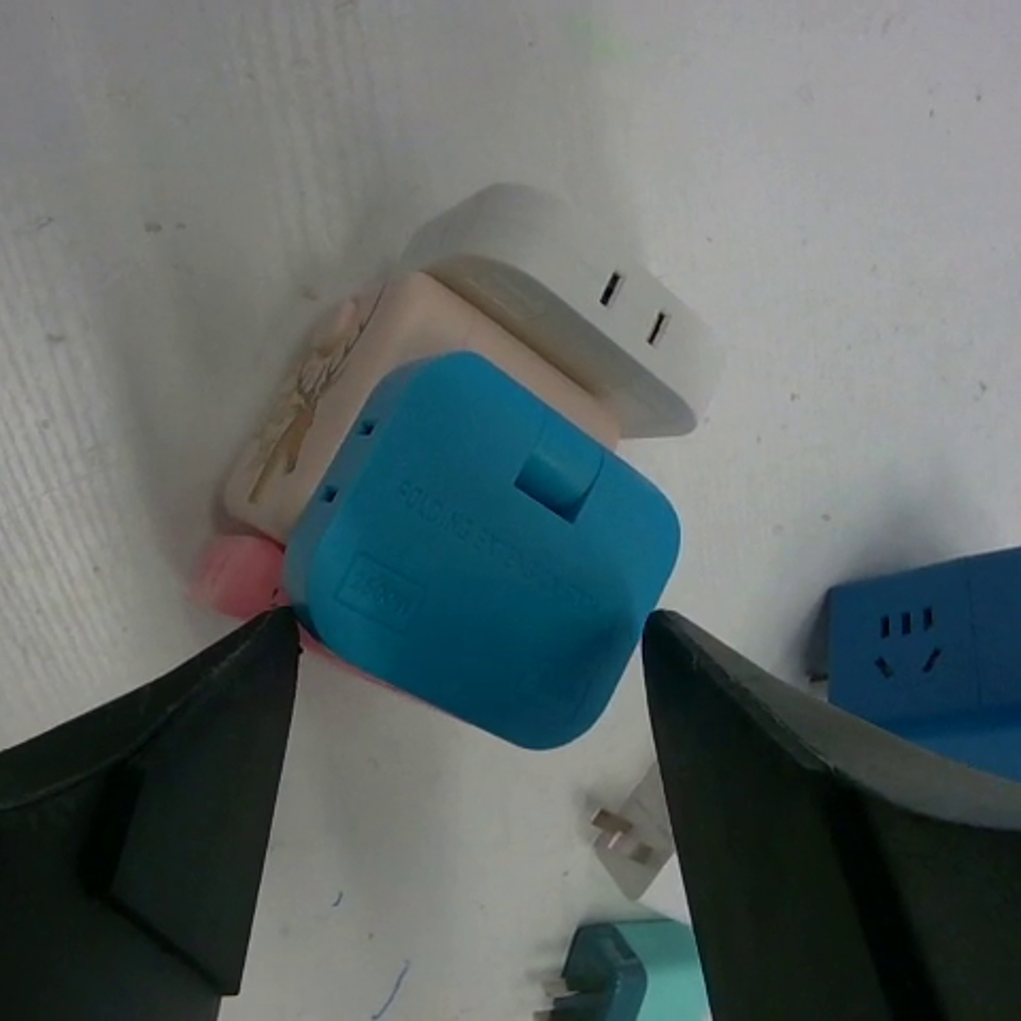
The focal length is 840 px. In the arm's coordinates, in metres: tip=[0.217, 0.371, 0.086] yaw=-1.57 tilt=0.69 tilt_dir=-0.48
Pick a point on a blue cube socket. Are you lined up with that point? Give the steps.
Blue cube socket: at (481, 558)
Going straight down, the gripper lands at: (468, 624)
Offset right in the picture ≈ -0.001 m
Offset up in the picture ≈ 0.016 m
Picture right, in the arm's axes = (cos(yaw), sin(yaw)) = (cos(-1.57), sin(-1.57)) = (0.001, -1.000)
Picture up, in the arm's axes = (-sin(yaw), cos(yaw)) = (1.000, 0.001)
Move = offset right × picture right + offset up × picture up = -0.001 × (0.001, -1.000) + 0.016 × (1.000, 0.001) = (0.016, 0.001) m
New position = tip + move = (0.217, 0.371) + (0.016, 0.001) = (0.233, 0.372) m
Distance to move = √(0.016² + 0.001²) = 0.016 m
Lined up (within 0.02 m)? 0.016 < 0.02, so yes
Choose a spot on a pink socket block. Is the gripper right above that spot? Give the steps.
Pink socket block: at (405, 320)
Going straight down, the gripper lands at: (468, 624)
Offset right in the picture ≈ -0.005 m
Offset up in the picture ≈ 0.052 m
Picture right, in the arm's axes = (cos(yaw), sin(yaw)) = (cos(-1.57), sin(-1.57)) = (0.001, -1.000)
Picture up, in the arm's axes = (-sin(yaw), cos(yaw)) = (1.000, 0.001)
Move = offset right × picture right + offset up × picture up = -0.005 × (0.001, -1.000) + 0.052 × (1.000, 0.001) = (0.052, 0.005) m
New position = tip + move = (0.217, 0.371) + (0.052, 0.005) = (0.269, 0.376) m
Distance to move = √(0.052² + 0.005²) = 0.052 m
Lined up (within 0.02 m)? 0.052 ≥ 0.02, so no
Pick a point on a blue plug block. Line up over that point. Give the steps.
Blue plug block: at (962, 654)
Going straight down, the gripper lands at: (468, 624)
Offset right in the picture ≈ 0.155 m
Offset up in the picture ≈ -0.040 m
Picture right, in the arm's axes = (cos(yaw), sin(yaw)) = (cos(-1.57), sin(-1.57)) = (0.001, -1.000)
Picture up, in the arm's axes = (-sin(yaw), cos(yaw)) = (1.000, 0.001)
Move = offset right × picture right + offset up × picture up = 0.155 × (0.001, -1.000) + (-0.040) × (1.000, 0.001) = (-0.040, -0.155) m
New position = tip + move = (0.217, 0.371) + (-0.040, -0.155) = (0.177, 0.216) m
Distance to move = √((-0.040)² + (-0.155)²) = 0.160 m
Lined up before the move (within 0.02 m)? 0.160 ≥ 0.02, so no
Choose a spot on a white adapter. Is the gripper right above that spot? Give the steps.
White adapter: at (513, 249)
Going straight down, the gripper lands at: (468, 624)
Offset right in the picture ≈ 0.012 m
Offset up in the picture ≈ 0.064 m
Picture right, in the arm's axes = (cos(yaw), sin(yaw)) = (cos(-1.57), sin(-1.57)) = (0.001, -1.000)
Picture up, in the arm's axes = (-sin(yaw), cos(yaw)) = (1.000, 0.001)
Move = offset right × picture right + offset up × picture up = 0.012 × (0.001, -1.000) + 0.064 × (1.000, 0.001) = (0.064, -0.012) m
New position = tip + move = (0.217, 0.371) + (0.064, -0.012) = (0.281, 0.359) m
Distance to move = √(0.064² + (-0.012)²) = 0.065 m
Lined up (within 0.02 m)? 0.065 ≥ 0.02, so no
